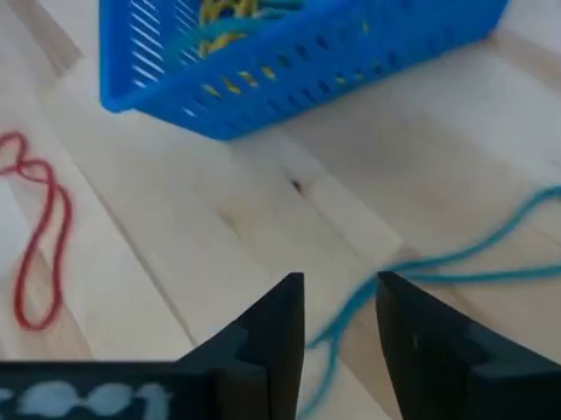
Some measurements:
Where's the blue bin @ (280,55) relative to the claw, left or right? Reply in plain English.
Should be left.
how far in front of the tool tip is the blue bin @ (280,55), along the approach
A rough figure will do. Reply in plain English.
About 0.04 metres, forward only.
